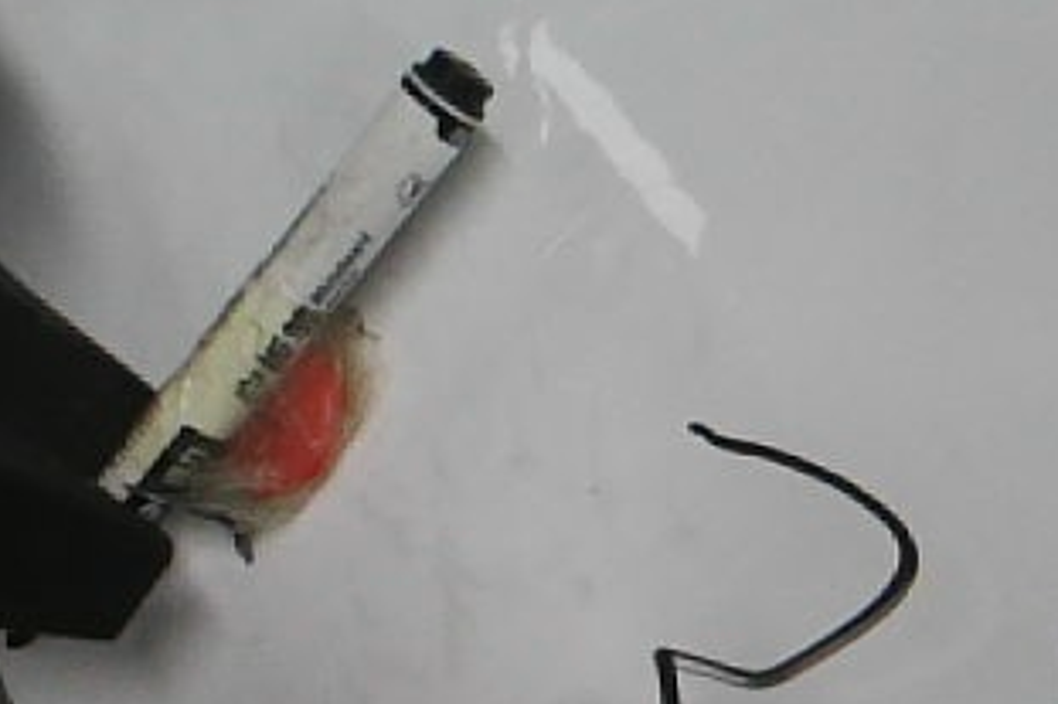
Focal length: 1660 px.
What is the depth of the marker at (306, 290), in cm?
29.0
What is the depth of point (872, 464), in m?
0.25
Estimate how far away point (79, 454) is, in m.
0.30
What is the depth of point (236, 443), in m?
0.30
